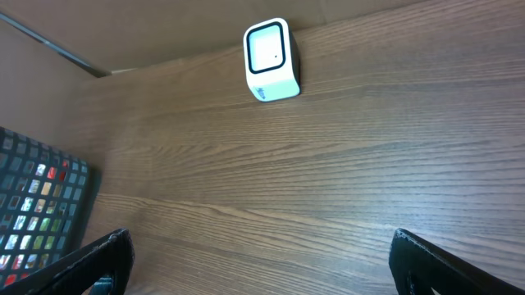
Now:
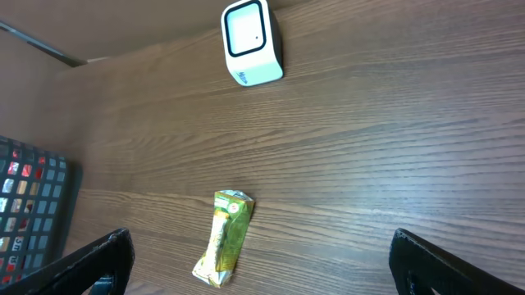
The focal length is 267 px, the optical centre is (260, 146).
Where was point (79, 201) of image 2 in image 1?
[96, 204]
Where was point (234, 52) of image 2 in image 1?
[254, 69]
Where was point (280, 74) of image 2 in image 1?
[298, 92]
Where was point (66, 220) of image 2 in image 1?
[83, 223]
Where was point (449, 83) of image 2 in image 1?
[460, 106]
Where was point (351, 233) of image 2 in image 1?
[362, 247]
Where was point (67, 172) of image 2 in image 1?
[88, 176]
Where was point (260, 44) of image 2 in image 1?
[279, 63]
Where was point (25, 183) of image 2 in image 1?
[49, 184]
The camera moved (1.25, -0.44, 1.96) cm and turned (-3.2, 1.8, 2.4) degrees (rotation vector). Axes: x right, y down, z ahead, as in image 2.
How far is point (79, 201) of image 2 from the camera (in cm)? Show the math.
Same point in image 1: (96, 204)
Lens distortion: small
Corrected for the turn = (96, 204) rotated by (3.2, -1.8, -2.4) degrees = (88, 197)
Disparity in x = 88 - 79 = 9 px, too small to triangulate
Depth by eye: about 63.7 cm
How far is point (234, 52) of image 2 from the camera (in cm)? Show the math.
Same point in image 1: (254, 69)
Lens distortion: small
Corrected for the turn = (254, 69) rotated by (3.2, -1.8, -2.4) degrees = (242, 53)
Disparity in x = 242 - 234 = 8 px, too small to triangulate
Depth by eye: about 45.3 cm
